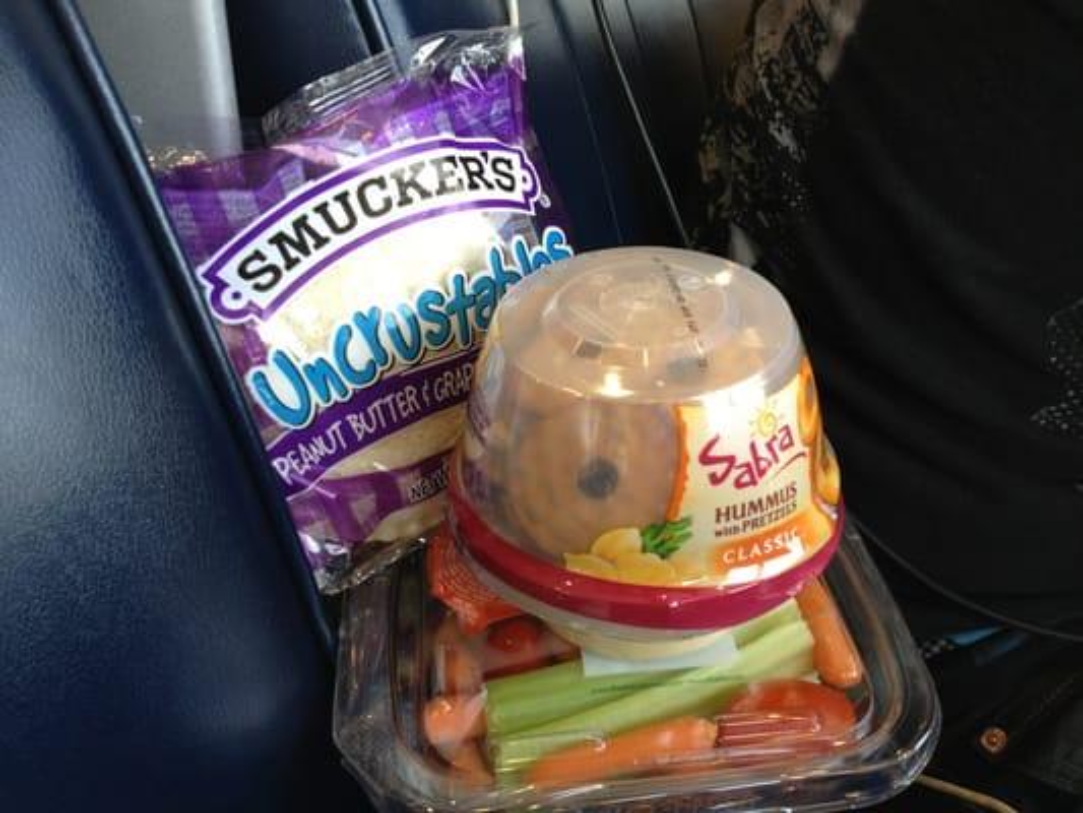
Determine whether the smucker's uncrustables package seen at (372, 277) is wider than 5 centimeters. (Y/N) Y
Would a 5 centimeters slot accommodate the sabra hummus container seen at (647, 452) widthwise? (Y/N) N
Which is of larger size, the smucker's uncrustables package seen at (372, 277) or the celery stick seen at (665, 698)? the smucker's uncrustables package
